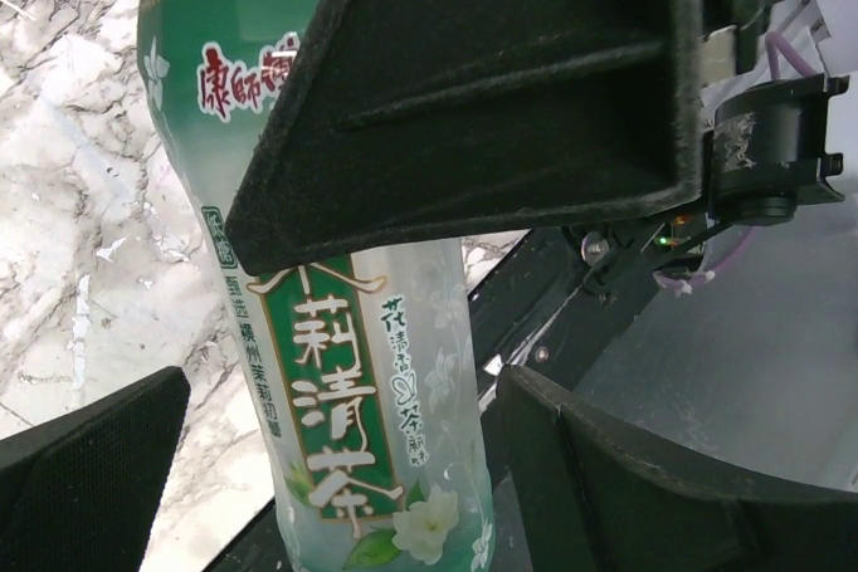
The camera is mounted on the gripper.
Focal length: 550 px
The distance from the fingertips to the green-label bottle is 1.4 inches.
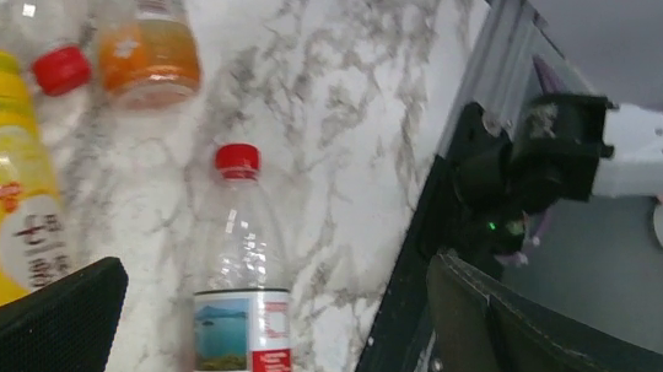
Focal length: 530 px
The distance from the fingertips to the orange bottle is 8.9 inches.
